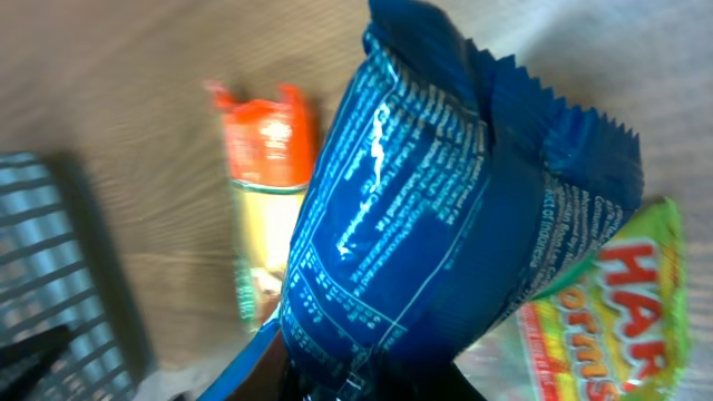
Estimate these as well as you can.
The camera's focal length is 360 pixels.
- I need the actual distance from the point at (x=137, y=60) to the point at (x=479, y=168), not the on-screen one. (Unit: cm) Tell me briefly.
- I'd say 36.9 cm.
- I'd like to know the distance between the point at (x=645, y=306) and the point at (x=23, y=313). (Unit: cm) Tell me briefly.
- About 52.4 cm.
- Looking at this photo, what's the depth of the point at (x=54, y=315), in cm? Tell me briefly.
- Roughly 39.8 cm.
